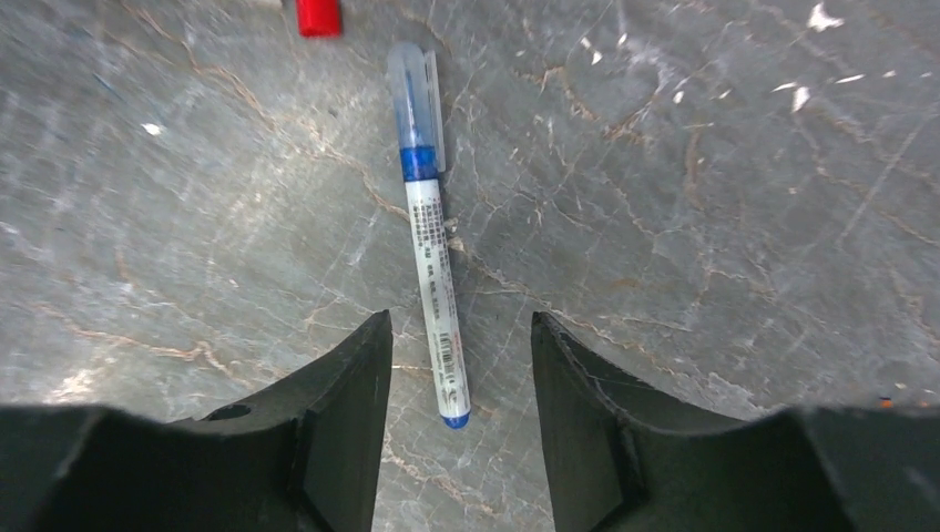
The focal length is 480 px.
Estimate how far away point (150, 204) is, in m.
0.168
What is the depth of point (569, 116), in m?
0.163
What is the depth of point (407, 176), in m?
0.157
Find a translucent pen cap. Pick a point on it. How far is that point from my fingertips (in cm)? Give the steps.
Where the fingertips would meet: at (462, 321), depth ≈ 15.0 cm
Translucent pen cap: at (412, 65), depth ≈ 15.0 cm
Ahead = object depth − fingertip depth = 15.0 − 15.0 = 0.0 cm
Right of the fingertips ≈ -1.6 cm
Down from the fingertips ≈ -8.0 cm
Total distance = √(ahead² + right² + down²) = √(0.0² + (-1.6)² + (-8.0)²) = 8.2 cm
